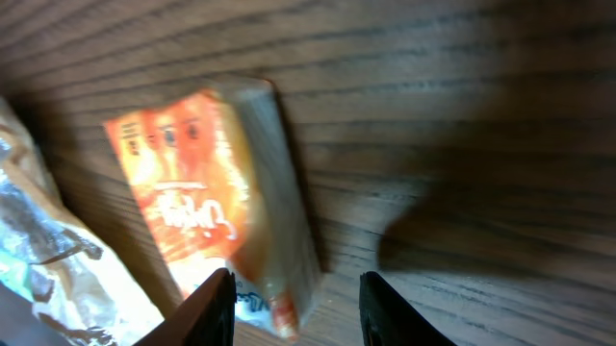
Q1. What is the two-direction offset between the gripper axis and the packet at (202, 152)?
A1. left by 2.6 centimetres; up by 4.3 centimetres

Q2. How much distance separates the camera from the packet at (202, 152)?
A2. 7.9 centimetres

